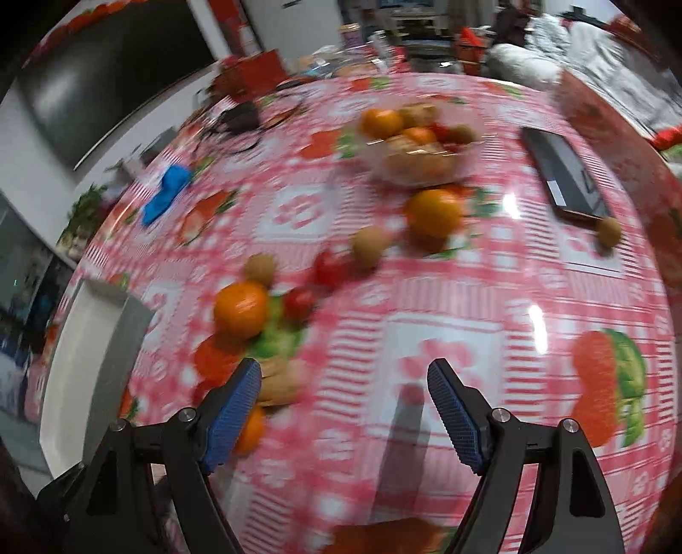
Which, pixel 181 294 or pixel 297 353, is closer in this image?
pixel 297 353

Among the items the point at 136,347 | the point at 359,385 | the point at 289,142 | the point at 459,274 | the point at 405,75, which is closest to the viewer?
the point at 359,385

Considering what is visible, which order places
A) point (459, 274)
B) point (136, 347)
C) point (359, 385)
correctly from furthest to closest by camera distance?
point (136, 347)
point (459, 274)
point (359, 385)

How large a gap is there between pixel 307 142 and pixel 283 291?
21.7 centimetres

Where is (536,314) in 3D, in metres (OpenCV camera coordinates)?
(0.120, 0.014, 0.132)

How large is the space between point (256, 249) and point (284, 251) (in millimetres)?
28

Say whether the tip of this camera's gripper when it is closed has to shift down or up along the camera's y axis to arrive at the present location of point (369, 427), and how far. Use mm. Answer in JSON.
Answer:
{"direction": "down", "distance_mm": 35}

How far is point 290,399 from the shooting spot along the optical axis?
0.14 m

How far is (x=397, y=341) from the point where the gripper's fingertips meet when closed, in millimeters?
35

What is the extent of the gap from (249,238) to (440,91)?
382 mm

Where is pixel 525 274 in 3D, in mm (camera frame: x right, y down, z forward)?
(122, -11, 146)

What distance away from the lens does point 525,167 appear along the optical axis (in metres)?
0.20

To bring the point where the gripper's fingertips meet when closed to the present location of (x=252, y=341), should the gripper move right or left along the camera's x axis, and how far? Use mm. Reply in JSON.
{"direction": "left", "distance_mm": 63}

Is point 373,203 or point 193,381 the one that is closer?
point 193,381

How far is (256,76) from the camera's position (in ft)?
5.62

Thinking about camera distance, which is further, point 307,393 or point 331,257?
point 331,257

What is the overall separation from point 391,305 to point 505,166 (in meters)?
0.19

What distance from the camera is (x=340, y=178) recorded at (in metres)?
0.23

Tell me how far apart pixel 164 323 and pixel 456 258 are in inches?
9.66

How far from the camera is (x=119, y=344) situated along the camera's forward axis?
0.548 feet

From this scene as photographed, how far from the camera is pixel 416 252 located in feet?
0.57

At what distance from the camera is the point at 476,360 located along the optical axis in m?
0.13

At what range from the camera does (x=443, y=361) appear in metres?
0.11

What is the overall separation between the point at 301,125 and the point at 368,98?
0.399 ft

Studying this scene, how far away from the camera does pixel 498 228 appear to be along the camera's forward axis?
0.17 m

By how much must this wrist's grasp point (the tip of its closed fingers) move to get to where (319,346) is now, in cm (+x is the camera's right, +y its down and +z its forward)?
(-1.6, -0.3, 2.7)

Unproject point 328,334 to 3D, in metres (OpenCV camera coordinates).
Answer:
(-0.009, 0.027, 0.158)
